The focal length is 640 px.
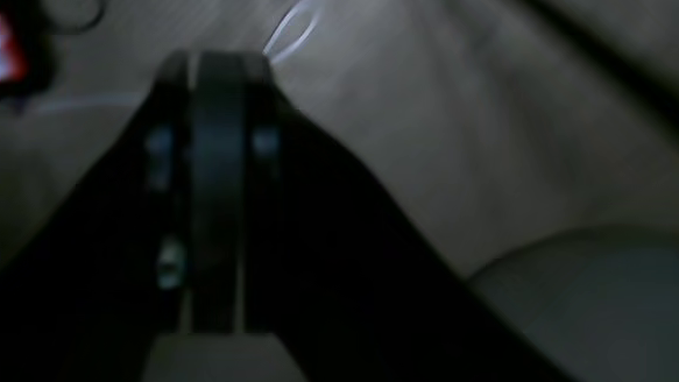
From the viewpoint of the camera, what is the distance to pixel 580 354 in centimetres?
105.1

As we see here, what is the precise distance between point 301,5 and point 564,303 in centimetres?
66.2

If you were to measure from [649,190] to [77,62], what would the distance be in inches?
38.03

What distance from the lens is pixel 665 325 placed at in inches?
41.82

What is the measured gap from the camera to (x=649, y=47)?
0.980 m

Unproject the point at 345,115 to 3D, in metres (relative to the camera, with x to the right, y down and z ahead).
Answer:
(0.003, -0.105, 0.900)

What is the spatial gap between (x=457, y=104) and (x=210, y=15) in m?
0.385

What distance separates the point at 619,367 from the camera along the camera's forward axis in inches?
40.42

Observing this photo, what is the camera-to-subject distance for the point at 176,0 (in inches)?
28.24

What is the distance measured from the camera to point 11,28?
603mm

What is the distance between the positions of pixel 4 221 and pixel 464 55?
685 millimetres

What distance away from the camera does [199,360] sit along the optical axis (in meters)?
1.160

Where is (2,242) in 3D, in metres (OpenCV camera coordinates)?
(-0.499, 0.079, 0.881)

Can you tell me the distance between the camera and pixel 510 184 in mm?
1090

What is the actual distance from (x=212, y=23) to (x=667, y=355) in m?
0.804

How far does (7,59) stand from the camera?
62.0 cm

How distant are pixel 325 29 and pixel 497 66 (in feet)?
0.857

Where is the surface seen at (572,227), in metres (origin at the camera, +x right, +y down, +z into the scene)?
(0.394, 0.061, 1.209)
